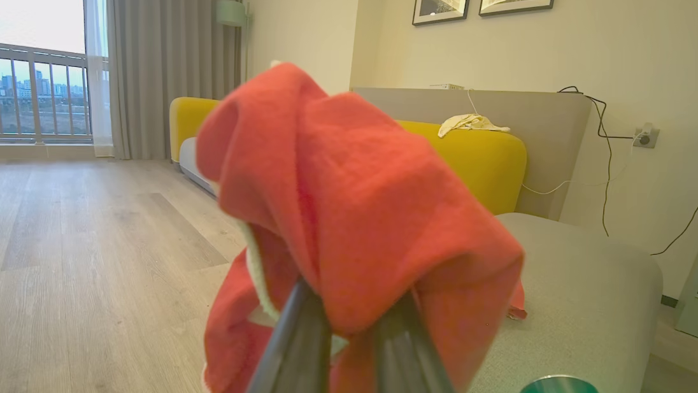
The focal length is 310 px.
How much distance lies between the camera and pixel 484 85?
184.6cm

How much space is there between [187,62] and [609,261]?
366.1 centimetres

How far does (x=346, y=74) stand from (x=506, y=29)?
44.08 inches

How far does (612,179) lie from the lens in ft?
4.631

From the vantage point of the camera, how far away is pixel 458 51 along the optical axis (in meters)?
1.950

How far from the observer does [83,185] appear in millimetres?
2132

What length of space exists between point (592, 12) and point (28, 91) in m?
4.032

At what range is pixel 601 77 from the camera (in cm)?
141.1

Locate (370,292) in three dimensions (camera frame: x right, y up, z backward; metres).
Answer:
(0.005, -0.023, -0.074)

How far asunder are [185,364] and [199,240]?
0.793m

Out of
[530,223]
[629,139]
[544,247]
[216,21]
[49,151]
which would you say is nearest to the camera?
[544,247]

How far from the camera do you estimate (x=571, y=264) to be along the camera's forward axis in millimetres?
757

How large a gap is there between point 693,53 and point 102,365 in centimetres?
231.0

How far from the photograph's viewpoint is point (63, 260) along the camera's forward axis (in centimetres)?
121.4

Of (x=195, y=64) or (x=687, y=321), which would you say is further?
(x=195, y=64)

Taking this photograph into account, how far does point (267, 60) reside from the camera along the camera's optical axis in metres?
3.109

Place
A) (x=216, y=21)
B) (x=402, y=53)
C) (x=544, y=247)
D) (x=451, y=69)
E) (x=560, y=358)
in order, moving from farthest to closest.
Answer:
(x=216, y=21)
(x=402, y=53)
(x=451, y=69)
(x=544, y=247)
(x=560, y=358)

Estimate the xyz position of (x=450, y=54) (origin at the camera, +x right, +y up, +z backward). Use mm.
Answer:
(660, 928, -1992)

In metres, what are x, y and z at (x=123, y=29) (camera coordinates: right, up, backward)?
(-2.018, 1.491, -2.746)

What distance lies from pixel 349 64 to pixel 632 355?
2.275m

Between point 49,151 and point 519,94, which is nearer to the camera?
point 519,94

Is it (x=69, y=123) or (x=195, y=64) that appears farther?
(x=195, y=64)

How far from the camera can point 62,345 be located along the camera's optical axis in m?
0.819
